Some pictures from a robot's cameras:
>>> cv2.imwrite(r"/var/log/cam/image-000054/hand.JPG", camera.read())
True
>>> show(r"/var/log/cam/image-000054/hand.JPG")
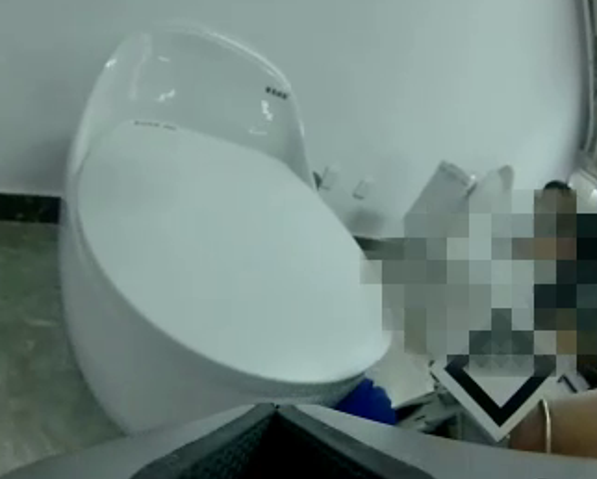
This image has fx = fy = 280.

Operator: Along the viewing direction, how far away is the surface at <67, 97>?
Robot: 0.548 m
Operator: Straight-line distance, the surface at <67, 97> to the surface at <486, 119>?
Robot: 2.121 m
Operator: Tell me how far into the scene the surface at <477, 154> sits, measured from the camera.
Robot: 1.785 m
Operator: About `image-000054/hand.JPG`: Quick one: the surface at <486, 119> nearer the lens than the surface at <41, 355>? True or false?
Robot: false
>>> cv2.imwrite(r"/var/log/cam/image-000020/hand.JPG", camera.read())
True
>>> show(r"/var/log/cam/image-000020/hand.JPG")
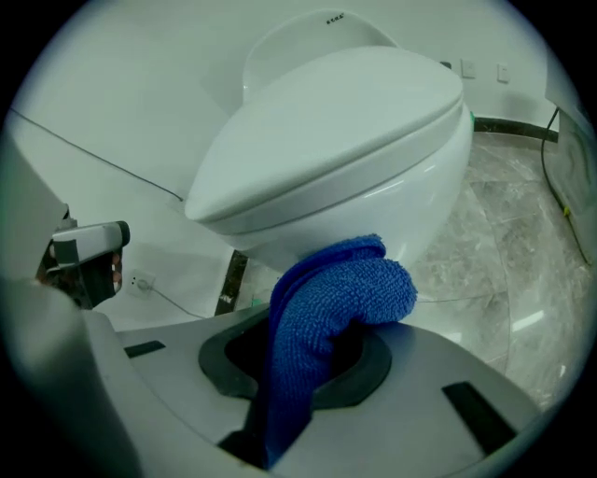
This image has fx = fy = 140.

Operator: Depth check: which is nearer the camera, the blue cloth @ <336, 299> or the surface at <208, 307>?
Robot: the blue cloth @ <336, 299>
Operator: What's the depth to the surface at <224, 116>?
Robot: 0.637 m
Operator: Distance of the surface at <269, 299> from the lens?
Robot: 0.539 m
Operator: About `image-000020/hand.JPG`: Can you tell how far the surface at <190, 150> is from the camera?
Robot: 0.495 m
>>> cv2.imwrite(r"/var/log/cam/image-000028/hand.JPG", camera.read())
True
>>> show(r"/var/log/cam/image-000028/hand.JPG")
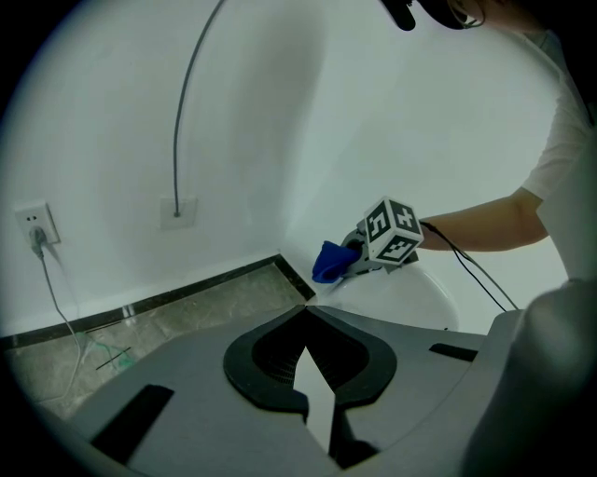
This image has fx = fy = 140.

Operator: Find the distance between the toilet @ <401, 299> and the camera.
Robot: 0.297 m
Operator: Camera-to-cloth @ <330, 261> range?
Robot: 0.280 m
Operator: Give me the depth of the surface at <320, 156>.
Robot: 0.536 m
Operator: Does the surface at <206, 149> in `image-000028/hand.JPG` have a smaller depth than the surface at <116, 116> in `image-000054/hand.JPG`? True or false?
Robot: true
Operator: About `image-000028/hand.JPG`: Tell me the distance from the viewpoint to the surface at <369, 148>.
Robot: 0.560 m
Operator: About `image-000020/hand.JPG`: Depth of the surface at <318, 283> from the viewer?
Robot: 0.070 m
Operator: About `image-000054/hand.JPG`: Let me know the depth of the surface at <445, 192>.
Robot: 1.186 m
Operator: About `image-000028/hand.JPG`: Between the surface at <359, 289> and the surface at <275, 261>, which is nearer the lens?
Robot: the surface at <359, 289>
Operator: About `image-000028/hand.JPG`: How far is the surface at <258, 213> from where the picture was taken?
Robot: 0.510 m
